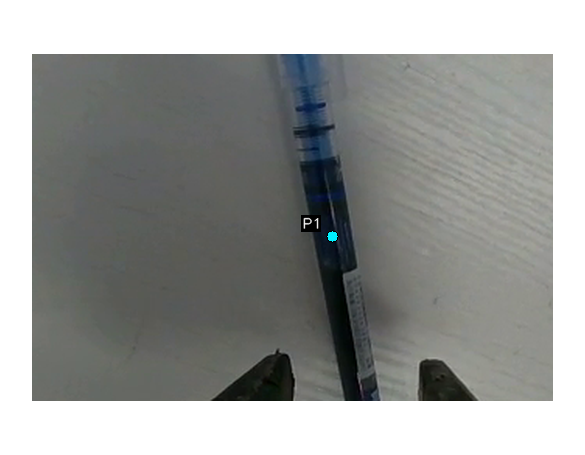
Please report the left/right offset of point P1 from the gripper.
0.5 cm left

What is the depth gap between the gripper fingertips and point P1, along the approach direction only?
2.8 cm

